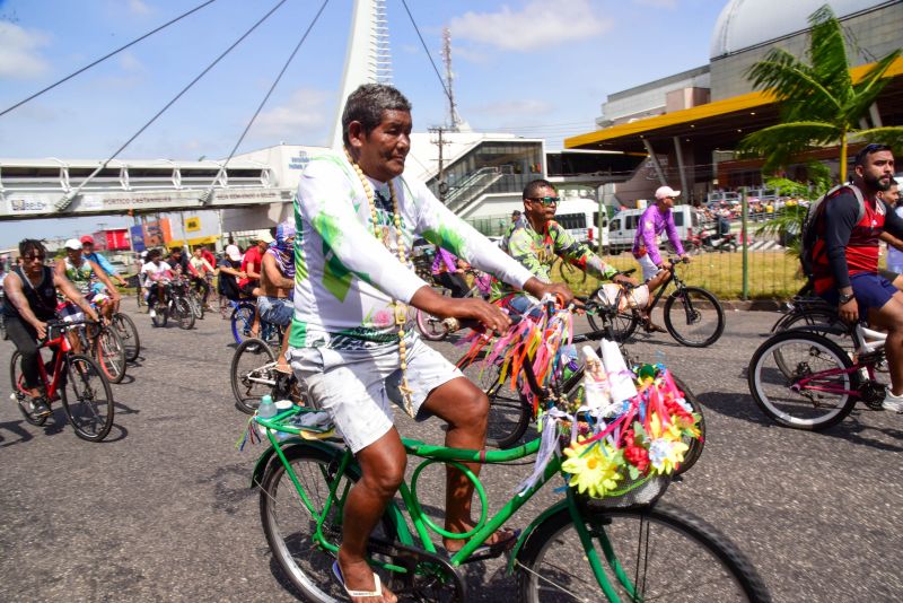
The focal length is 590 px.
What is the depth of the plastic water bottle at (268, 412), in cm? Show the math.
Edge pixels: (274, 402), (259, 437)
True span ≈ 17.5 cm
Span in pixels = √((274 − 259)² + (437 − 402)²) = 38 px
Depth = focal length × true span ÷ span in pixels = 590 × 17.5 ÷ 38 = 271.7 cm
